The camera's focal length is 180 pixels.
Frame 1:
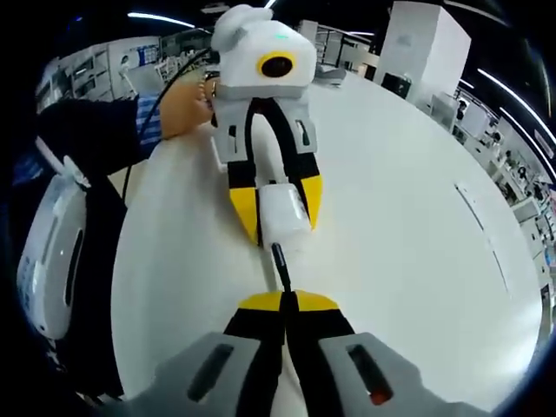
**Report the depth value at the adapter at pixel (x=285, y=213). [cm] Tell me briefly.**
The depth is 13.9 centimetres.

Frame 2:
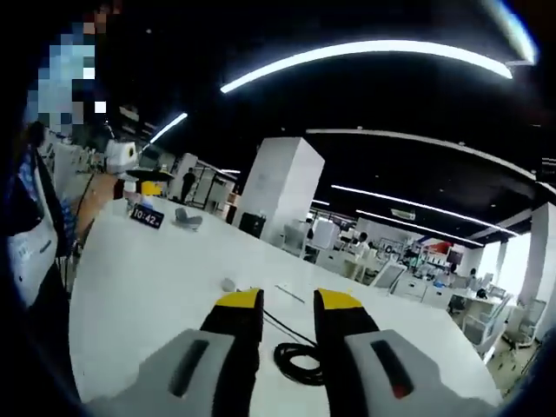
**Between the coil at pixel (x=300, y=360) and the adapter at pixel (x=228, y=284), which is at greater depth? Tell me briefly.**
The adapter, it's more distant.

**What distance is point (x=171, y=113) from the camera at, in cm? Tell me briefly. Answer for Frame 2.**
Estimated at 390.4 centimetres.

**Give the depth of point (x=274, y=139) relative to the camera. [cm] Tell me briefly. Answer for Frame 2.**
Approximately 382.6 centimetres.

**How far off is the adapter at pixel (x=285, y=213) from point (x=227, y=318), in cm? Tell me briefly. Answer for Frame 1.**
Just about 9.2 centimetres.

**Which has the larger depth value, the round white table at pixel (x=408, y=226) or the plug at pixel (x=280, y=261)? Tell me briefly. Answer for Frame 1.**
I think the round white table.

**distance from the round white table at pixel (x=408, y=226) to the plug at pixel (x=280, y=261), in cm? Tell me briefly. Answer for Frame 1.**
approx 16.3 centimetres

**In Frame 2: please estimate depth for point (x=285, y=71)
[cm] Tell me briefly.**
203.5 centimetres, roughly.

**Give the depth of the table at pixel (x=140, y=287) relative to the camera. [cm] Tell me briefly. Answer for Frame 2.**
23.9 centimetres, roughly.

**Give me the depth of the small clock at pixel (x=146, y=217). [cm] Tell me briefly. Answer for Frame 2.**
Depth: 60.1 centimetres.

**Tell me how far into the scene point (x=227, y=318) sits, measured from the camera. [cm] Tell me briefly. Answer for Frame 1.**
11.2 centimetres, roughly.

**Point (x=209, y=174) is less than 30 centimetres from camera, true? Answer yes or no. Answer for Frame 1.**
Yes

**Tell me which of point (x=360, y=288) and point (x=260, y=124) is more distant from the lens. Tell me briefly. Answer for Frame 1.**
point (x=260, y=124)

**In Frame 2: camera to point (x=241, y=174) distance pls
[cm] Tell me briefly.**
Roughly 451.6 centimetres from the viewpoint.

